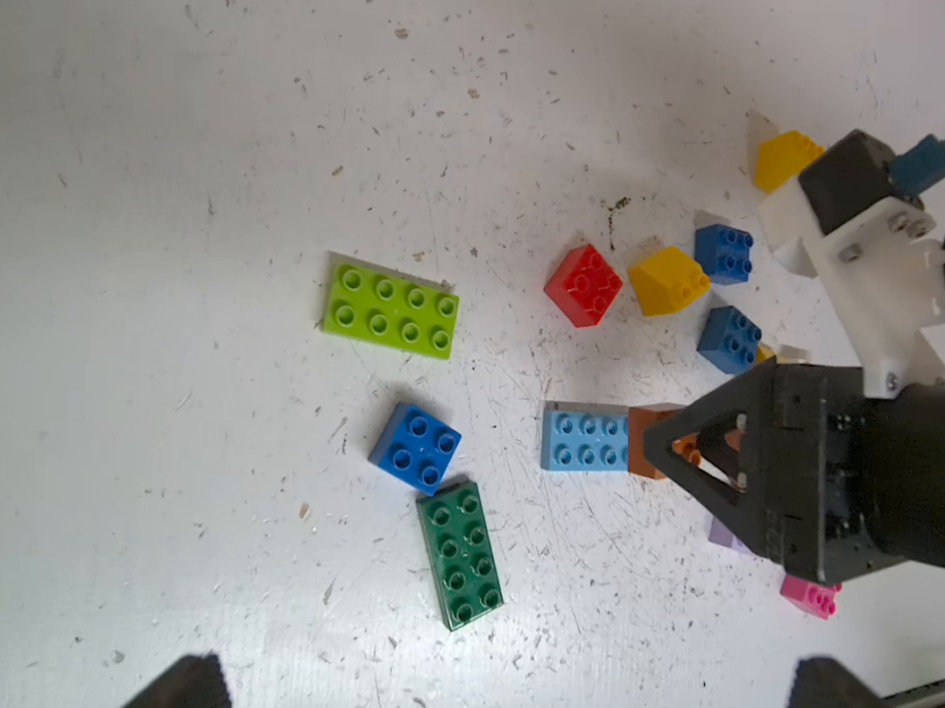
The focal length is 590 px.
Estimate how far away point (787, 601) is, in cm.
42.8
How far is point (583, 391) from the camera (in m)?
0.348
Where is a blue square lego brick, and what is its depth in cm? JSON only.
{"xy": [415, 450], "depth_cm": 27.8}
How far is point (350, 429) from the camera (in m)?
0.282
